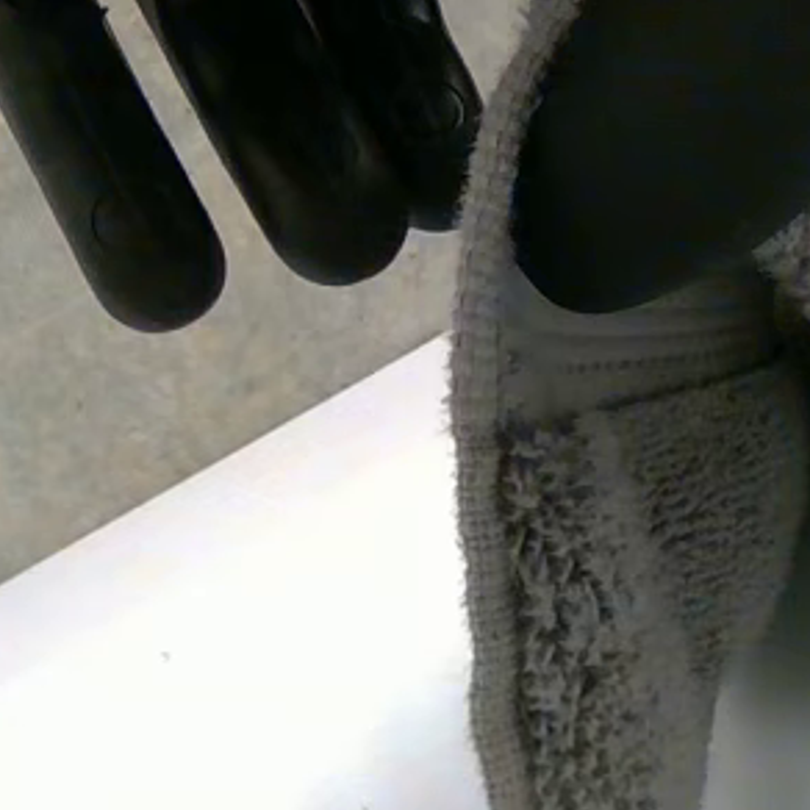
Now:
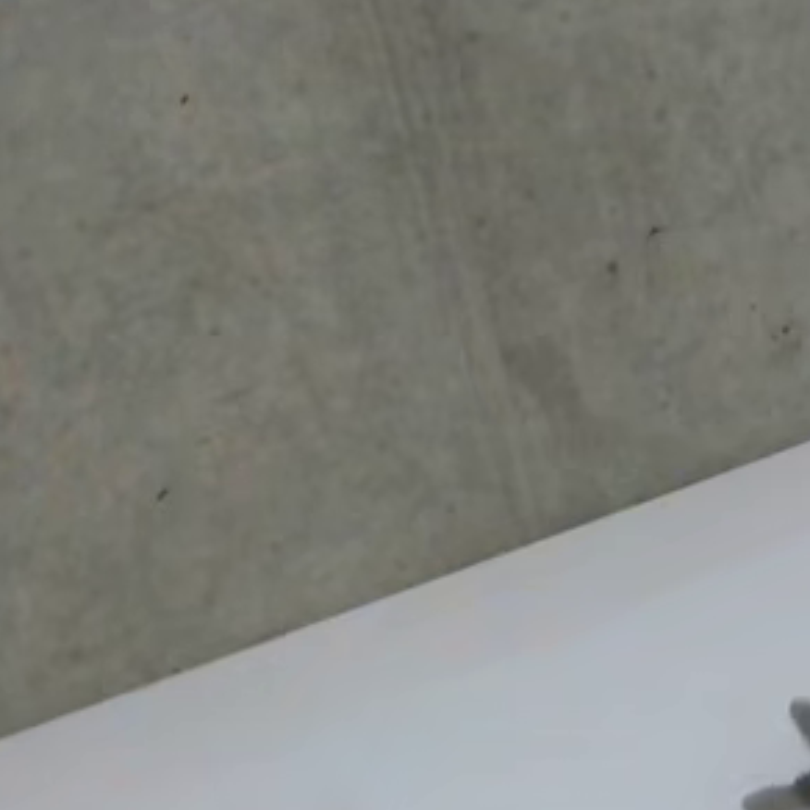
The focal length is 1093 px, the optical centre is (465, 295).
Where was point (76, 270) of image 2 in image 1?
out of view
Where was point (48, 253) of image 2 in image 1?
out of view
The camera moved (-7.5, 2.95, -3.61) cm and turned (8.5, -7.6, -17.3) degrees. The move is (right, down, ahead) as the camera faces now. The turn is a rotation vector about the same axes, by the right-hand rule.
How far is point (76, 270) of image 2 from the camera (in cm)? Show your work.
Match in image 1: out of view, so can't triangulate
Depth by eye ≈ 61.2 cm
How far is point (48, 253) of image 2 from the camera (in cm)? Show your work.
Match in image 1: out of view, so can't triangulate
Depth by eye ≈ 60.8 cm
